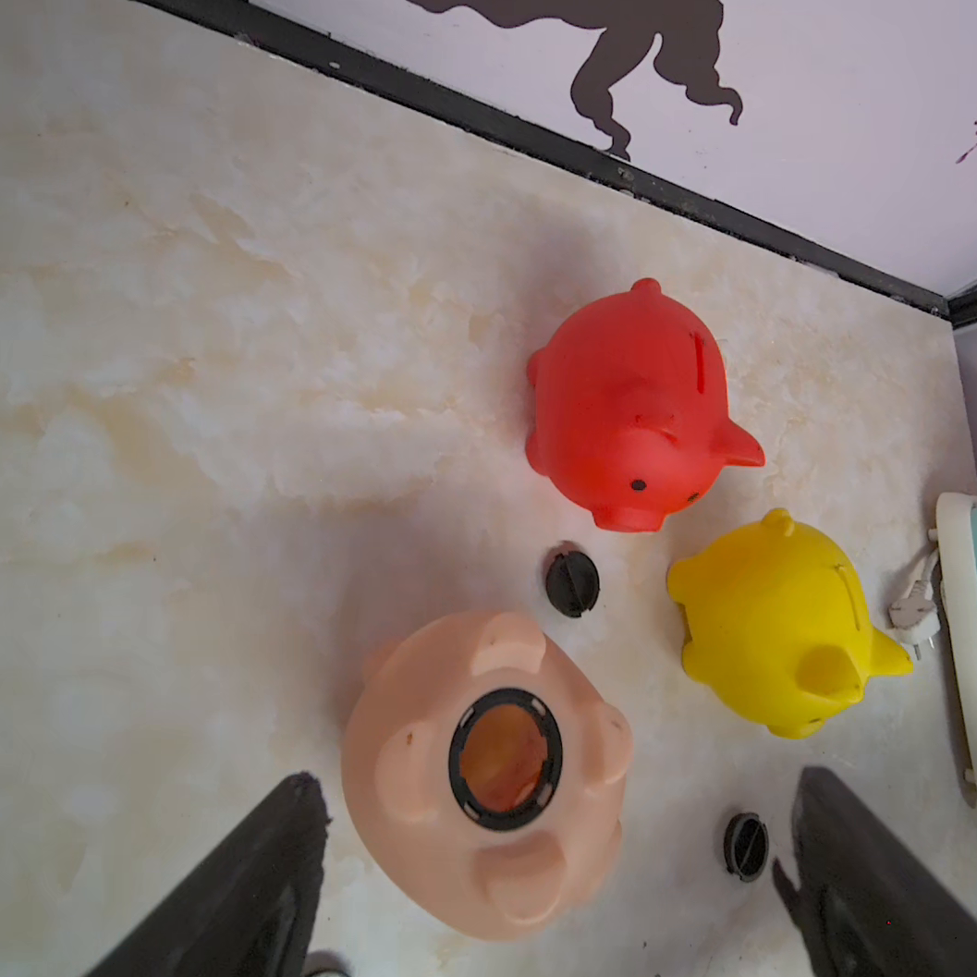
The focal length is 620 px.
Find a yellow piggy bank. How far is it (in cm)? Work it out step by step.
Location: (788, 648)
Opposite edges: (694, 679), (858, 577)
Size in pixels = √((858 - 694)² + (679 - 577)²) = 193 px
True size ≈ 11.3 cm
Depth = focal length × true size / size in pixels = 620 × 11.3 / 193 = 36.3 cm
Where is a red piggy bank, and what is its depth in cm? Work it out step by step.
Location: (634, 440)
Opposite edges: (570, 317), (687, 506)
Size in pixels = √((687 - 570)² + (506 - 317)²) = 222 px
True size ≈ 11.0 cm
Depth = focal length × true size / size in pixels = 620 × 11.0 / 222 = 30.7 cm
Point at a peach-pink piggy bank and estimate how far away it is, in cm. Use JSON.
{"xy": [486, 748], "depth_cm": 22.4}
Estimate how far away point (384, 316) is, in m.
0.325
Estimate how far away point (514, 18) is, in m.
0.362
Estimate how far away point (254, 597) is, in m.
0.269
